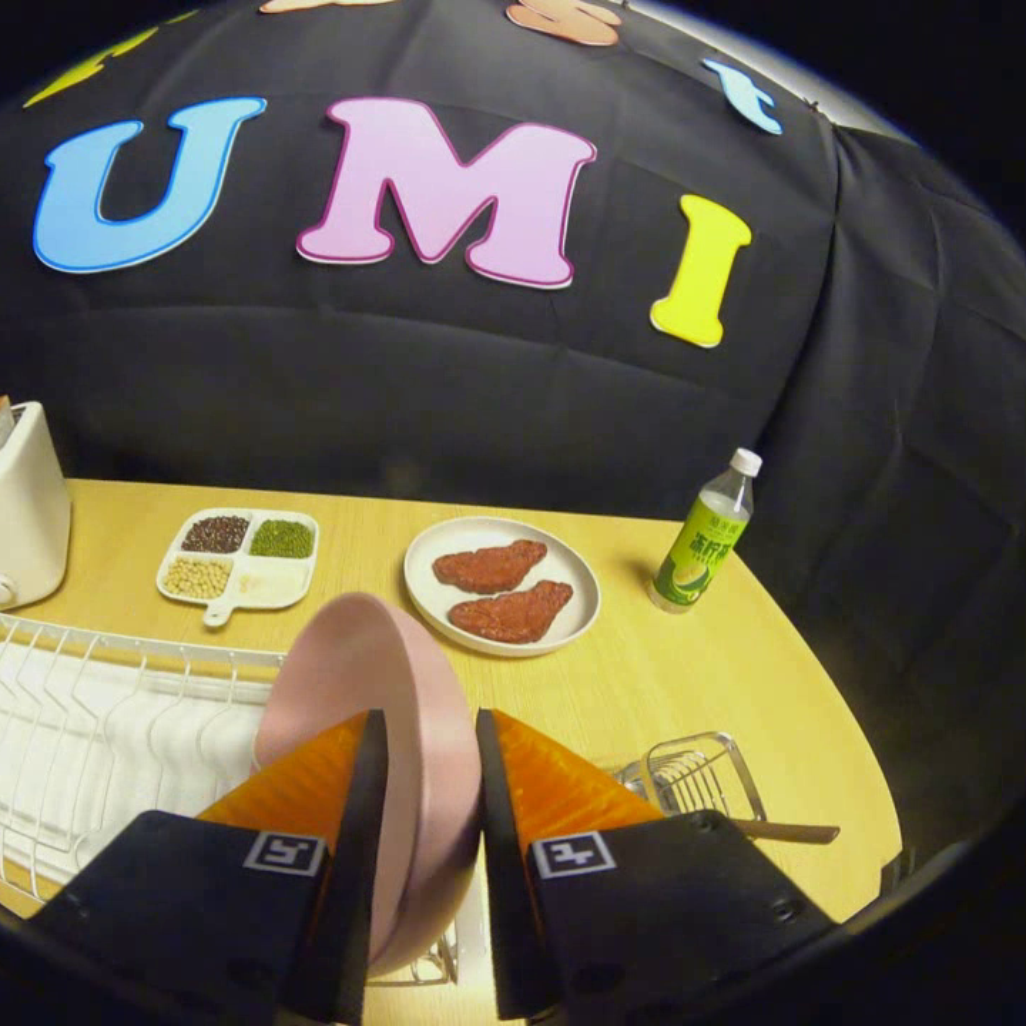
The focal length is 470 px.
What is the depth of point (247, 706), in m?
0.292
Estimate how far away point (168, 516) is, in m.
0.471
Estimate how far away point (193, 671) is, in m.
0.307
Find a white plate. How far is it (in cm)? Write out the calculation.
Location: (472, 532)
Edge pixels: (408, 587), (597, 587)
Span in the image = 597 - 408 = 189 px
Physical span ~ 18.8 cm
Distance = focal length * physical span / span in the image = 470 * 18.8 / 189 = 46.8 cm
